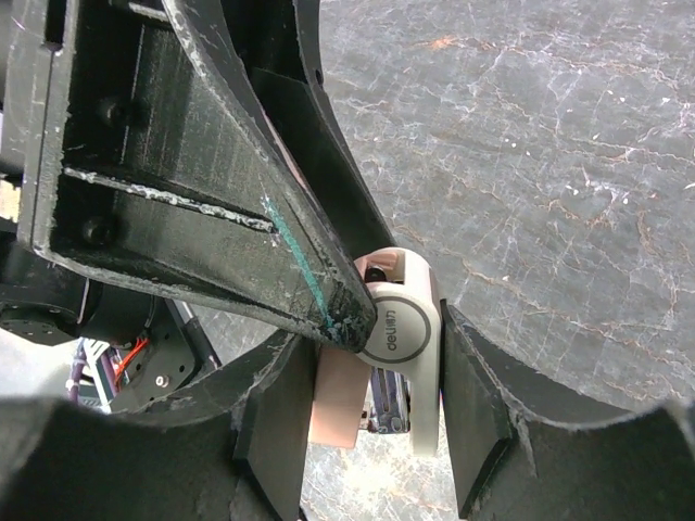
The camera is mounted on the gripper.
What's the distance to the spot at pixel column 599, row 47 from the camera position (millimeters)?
331
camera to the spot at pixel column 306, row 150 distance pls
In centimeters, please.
15.1
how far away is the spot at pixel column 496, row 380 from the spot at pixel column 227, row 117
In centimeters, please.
8.3
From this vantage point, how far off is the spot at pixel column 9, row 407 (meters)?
0.036
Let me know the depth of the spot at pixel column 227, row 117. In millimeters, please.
113
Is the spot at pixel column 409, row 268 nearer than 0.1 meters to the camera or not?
No
